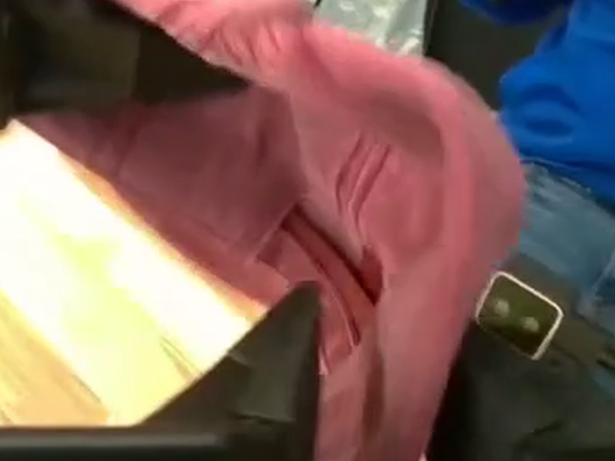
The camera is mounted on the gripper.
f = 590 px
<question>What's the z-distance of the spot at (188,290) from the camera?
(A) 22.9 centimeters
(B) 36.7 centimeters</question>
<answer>B</answer>
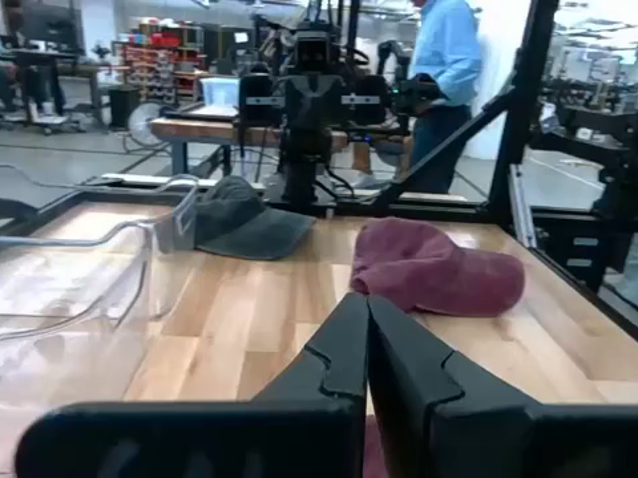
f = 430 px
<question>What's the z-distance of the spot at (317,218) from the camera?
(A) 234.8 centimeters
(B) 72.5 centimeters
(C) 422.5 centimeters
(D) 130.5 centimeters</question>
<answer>B</answer>
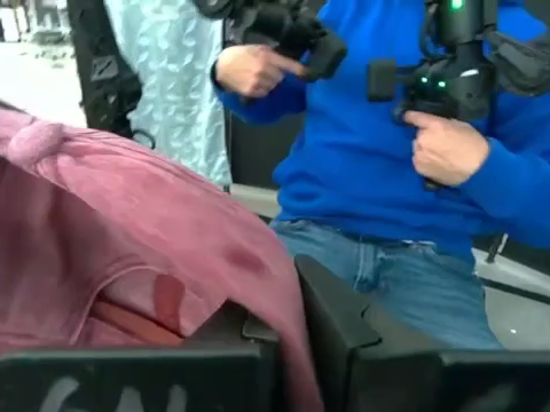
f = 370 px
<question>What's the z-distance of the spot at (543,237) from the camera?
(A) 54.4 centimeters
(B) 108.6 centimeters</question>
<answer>A</answer>
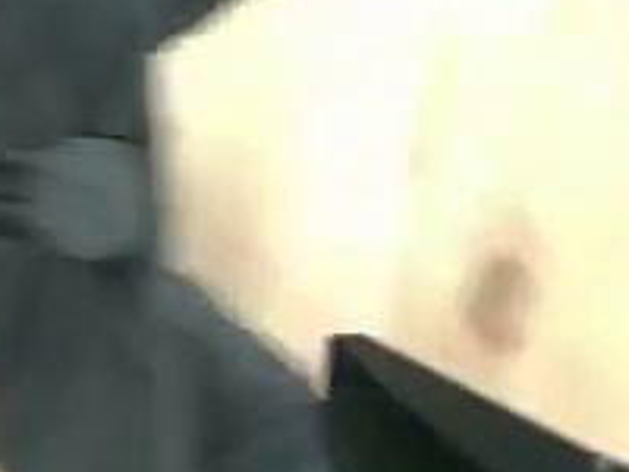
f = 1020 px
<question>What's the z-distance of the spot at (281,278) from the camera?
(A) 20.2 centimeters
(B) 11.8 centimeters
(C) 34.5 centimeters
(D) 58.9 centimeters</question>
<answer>C</answer>
